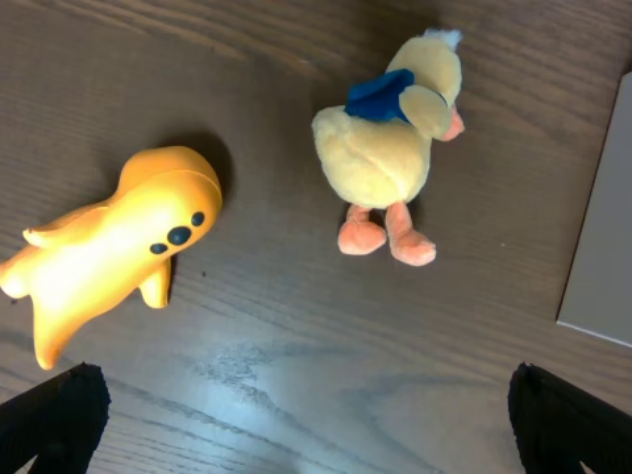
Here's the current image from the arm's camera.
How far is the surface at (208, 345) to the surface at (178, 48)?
Around 21.2 cm

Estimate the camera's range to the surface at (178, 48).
Around 30.0 cm

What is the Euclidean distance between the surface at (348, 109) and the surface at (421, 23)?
Around 10.8 cm

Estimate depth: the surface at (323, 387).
Around 30.5 cm

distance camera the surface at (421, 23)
Around 30.7 cm

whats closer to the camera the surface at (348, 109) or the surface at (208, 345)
The surface at (348, 109)

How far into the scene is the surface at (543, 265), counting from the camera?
Around 31.1 cm

